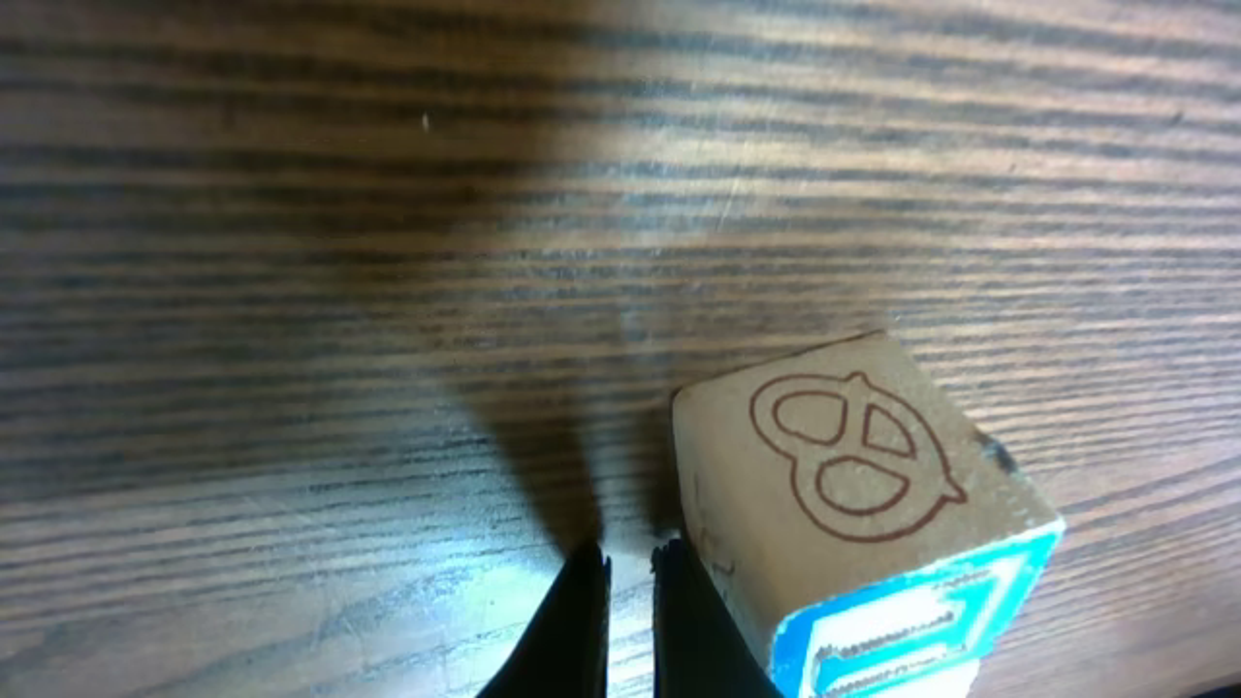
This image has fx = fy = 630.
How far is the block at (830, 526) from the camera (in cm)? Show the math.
Physical size ~ 3.6 cm
Opposite edges: (717, 589), (989, 440)
Size in the image = sqrt((989 - 717)**2 + (589 - 440)**2) = 310 px
Depth = focal length * physical size / size in the image = 630 * 3.6 / 310 = 7.3 cm
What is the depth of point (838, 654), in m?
0.070
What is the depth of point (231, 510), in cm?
7.2
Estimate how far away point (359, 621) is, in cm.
9.2
